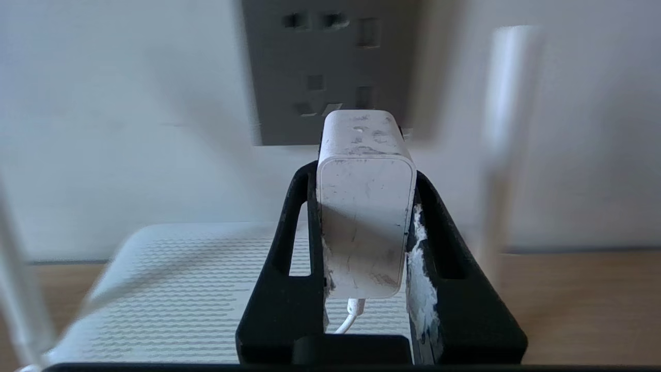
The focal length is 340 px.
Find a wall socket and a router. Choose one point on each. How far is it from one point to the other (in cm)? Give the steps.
Wall socket: pixel (330, 67), depth ≈ 16.7 cm
Router: pixel (171, 289), depth ≈ 21.8 cm
Gap across the image ≈ 16.2 cm
Depth gap = 21.8 - 16.7 = 5.1 cm
Distance = √(gap across the image² + depth gap²) = √(16.2² + 5.1²) = 17.0 cm
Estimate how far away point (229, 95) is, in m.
0.181
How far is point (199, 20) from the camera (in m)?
0.159
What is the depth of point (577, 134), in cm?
20.0
